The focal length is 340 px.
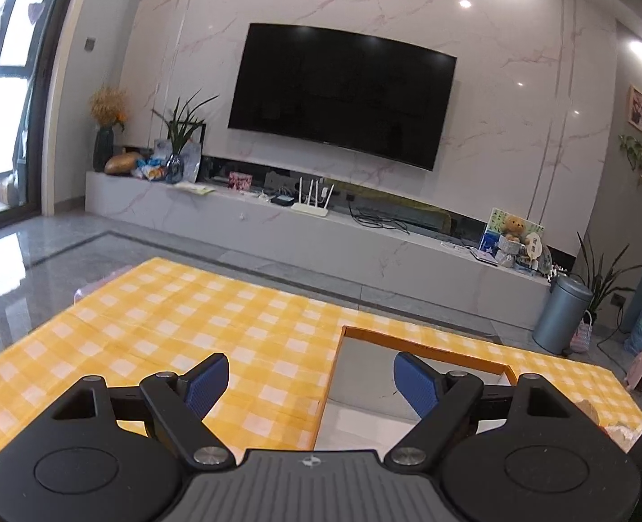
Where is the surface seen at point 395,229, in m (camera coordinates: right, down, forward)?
(0.424, -0.185, 1.903)

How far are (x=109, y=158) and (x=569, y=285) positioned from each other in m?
3.037

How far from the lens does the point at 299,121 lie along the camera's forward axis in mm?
1786

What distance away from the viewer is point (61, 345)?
14.03 inches

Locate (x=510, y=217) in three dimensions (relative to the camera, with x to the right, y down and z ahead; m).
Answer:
(1.137, -0.273, 1.784)

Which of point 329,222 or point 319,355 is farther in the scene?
point 329,222

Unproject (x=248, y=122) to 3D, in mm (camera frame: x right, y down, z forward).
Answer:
(-419, -817, 1832)

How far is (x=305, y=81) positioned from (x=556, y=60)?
63.22 inches

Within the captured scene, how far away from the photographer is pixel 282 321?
561 millimetres

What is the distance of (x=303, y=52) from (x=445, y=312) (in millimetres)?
1650

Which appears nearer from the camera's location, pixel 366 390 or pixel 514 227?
pixel 366 390

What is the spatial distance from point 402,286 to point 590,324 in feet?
4.200

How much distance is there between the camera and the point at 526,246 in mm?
1773

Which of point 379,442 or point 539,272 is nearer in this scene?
point 379,442

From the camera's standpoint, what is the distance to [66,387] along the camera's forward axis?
0.297 metres

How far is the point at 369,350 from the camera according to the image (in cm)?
37.2

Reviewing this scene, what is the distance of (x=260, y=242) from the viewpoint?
188.3 centimetres

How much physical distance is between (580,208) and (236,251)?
2210mm

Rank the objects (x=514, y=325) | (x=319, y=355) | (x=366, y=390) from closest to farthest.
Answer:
(x=366, y=390)
(x=319, y=355)
(x=514, y=325)

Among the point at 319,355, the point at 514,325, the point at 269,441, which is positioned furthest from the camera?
the point at 514,325

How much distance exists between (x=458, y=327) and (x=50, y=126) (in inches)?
111.77

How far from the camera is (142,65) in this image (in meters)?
1.882

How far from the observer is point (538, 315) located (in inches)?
67.31
